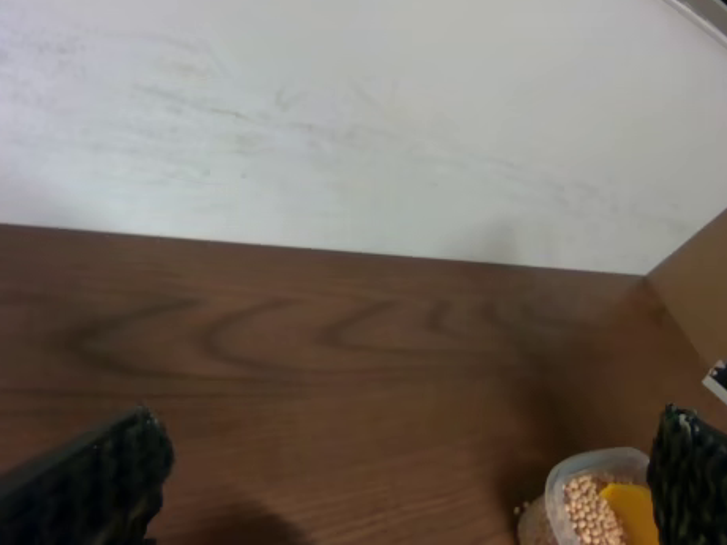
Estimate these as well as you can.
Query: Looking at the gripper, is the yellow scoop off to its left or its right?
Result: right
